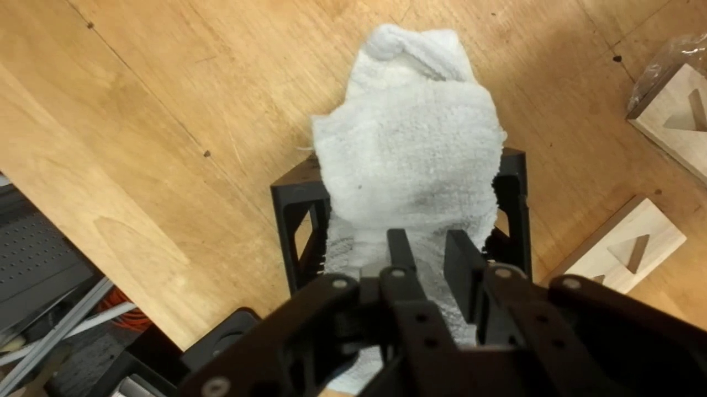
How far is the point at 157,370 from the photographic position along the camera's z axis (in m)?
0.830

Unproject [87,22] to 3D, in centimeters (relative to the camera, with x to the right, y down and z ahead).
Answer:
(-21.4, -14.3, 32.4)

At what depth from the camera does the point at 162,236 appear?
1.180 ft

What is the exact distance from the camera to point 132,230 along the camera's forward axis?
359 mm

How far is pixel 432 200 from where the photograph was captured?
0.175 metres

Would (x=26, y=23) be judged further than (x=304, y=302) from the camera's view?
Yes

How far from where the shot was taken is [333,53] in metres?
0.324

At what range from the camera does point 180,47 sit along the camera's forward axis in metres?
0.326

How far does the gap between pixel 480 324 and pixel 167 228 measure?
1.005 ft

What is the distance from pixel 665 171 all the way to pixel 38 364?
1.631 meters

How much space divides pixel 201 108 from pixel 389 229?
23.9 centimetres

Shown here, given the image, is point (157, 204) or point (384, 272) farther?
point (157, 204)

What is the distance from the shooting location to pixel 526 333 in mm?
92

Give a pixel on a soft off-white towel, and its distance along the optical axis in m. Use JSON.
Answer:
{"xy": [412, 149], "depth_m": 0.171}

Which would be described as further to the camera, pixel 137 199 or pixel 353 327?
pixel 137 199

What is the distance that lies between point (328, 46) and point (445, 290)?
9.18 inches

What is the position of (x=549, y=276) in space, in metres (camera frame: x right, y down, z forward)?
(0.170, 0.067, 0.355)

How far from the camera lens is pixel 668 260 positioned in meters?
0.354
